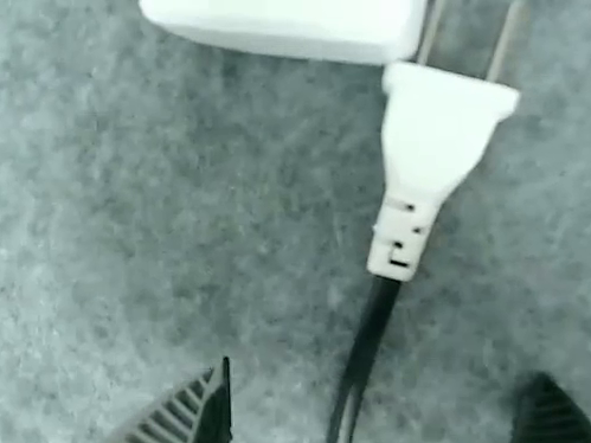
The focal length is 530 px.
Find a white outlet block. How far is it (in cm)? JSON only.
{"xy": [287, 24], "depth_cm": 9.2}
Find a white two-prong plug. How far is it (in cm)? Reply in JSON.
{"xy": [437, 128], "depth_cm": 10.0}
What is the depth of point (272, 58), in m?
0.112
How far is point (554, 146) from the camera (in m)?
0.105
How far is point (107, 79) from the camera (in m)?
0.120
